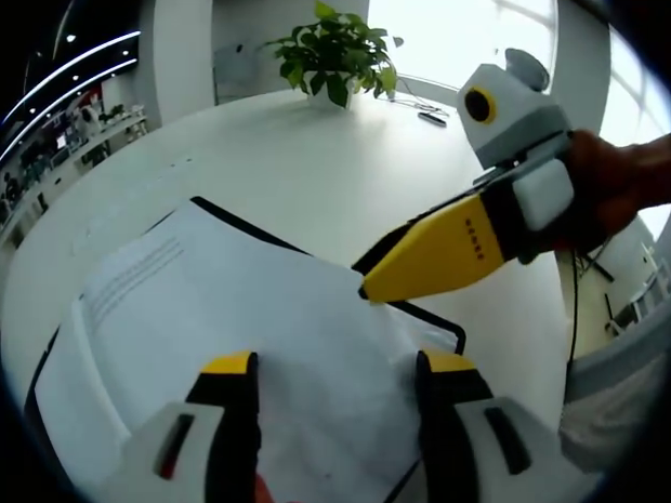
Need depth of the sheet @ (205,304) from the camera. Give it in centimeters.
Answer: 14.0 centimeters
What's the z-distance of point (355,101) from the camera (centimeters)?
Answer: 76.3 centimeters
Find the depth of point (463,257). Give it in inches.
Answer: 3.0 inches
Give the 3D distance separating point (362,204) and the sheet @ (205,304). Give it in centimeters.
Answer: 18.2 centimeters
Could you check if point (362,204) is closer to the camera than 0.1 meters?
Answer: No
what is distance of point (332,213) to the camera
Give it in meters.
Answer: 0.229 meters
